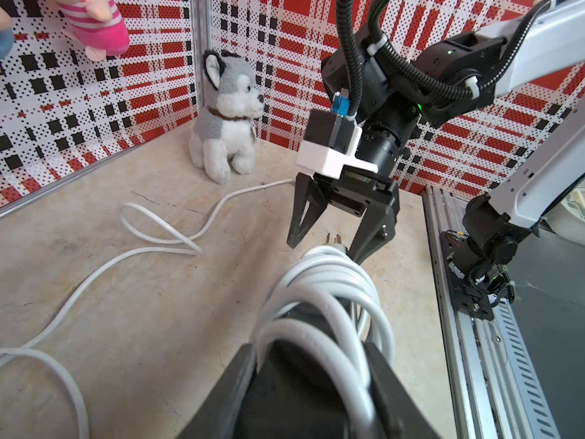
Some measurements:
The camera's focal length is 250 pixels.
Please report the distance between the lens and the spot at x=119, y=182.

About 508 mm.

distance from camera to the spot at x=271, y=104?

About 754 mm.

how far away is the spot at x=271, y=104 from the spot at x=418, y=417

About 794 mm.

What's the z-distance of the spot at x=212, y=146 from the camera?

About 527 mm.

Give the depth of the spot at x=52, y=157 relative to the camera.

About 504 mm.

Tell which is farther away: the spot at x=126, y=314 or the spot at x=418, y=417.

The spot at x=126, y=314.

